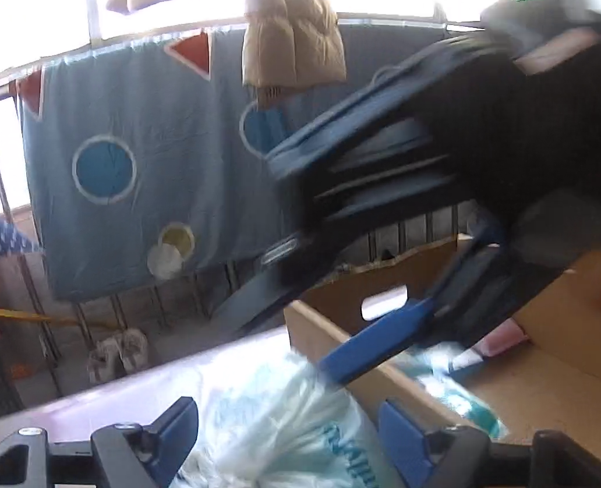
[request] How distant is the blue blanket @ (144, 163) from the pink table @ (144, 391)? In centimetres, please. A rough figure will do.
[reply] Around 99 centimetres
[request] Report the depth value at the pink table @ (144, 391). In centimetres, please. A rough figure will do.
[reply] Around 56 centimetres
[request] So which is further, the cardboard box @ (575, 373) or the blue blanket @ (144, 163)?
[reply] The blue blanket
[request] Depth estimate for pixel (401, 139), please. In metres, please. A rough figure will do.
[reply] Around 0.14 metres
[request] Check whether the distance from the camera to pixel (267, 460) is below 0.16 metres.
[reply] No
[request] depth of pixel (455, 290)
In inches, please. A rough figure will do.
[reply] Around 8 inches
